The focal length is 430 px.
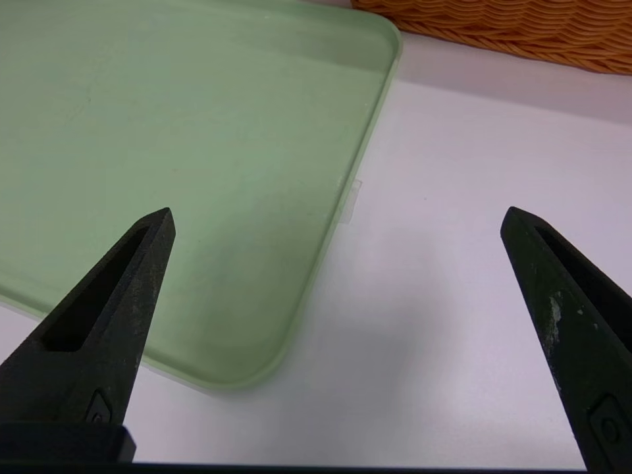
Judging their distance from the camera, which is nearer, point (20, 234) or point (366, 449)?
point (366, 449)

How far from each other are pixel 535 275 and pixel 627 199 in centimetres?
19.0

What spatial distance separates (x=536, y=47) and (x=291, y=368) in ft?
0.834

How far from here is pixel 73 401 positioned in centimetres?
6.2

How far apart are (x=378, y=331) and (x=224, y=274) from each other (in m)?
0.089

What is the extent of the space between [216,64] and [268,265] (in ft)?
0.539

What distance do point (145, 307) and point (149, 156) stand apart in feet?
0.677

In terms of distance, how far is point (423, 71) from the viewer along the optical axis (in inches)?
11.54

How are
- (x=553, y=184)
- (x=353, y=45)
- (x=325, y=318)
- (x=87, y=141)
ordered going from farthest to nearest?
1. (x=353, y=45)
2. (x=87, y=141)
3. (x=553, y=184)
4. (x=325, y=318)

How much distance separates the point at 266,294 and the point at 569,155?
19.6 centimetres

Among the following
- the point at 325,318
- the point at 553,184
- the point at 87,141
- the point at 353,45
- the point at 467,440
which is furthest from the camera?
the point at 353,45

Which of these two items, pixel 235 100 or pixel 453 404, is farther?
pixel 235 100

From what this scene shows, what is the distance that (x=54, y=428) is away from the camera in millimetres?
53

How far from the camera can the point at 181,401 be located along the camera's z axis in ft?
0.690

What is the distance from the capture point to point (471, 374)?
0.207m

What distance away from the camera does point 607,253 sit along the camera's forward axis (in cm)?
22.9

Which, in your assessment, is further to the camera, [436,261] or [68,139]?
[68,139]

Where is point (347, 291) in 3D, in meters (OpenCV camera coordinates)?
(0.017, 0.029, 0.229)

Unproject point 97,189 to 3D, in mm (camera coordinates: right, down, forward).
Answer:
(-141, -31, 268)

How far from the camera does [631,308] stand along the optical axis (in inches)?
3.16

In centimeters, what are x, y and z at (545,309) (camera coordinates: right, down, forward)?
(5.0, 1.6, 9.4)

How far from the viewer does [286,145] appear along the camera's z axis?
27.2 cm

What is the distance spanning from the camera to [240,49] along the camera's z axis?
313 millimetres
